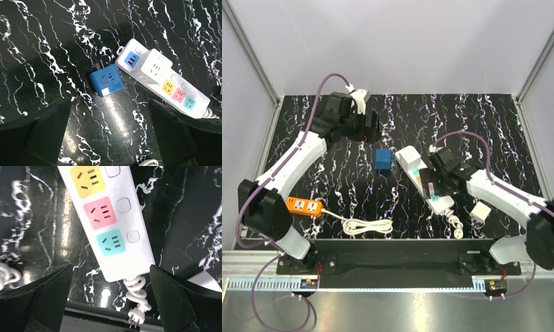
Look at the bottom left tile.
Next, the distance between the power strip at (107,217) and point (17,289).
122 mm

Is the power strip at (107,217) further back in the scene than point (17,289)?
Yep

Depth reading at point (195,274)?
230 mm

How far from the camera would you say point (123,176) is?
153 mm

